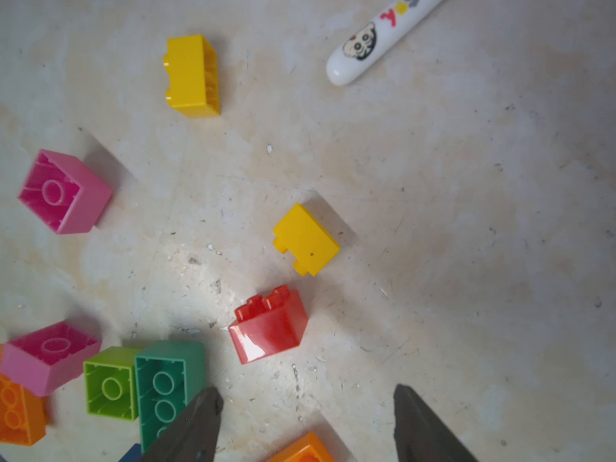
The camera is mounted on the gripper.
I'd like the distance from the camera to the surface at column 326, row 384.
[A] 3.2 cm [B] 15.1 cm [C] 32.6 cm [D] 7.0 cm
B
What's the front-to-back distance from the surface at column 519, row 47 to the surface at column 63, row 310, relative to the camera?
[A] 10.1 cm [B] 20.3 cm [C] 5.0 cm
C
For this image, determine the depth of the surface at column 303, row 312.
[A] 14.5 cm [B] 7.1 cm
A
Need depth of the red brick at column 269, row 325 from the camera.
[A] 22.7 cm [B] 12.2 cm [C] 42.1 cm
B
From the camera, how far is the surface at column 590, row 44?
[A] 93.4 cm [B] 12.3 cm [C] 47.5 cm [D] 24.1 cm
B
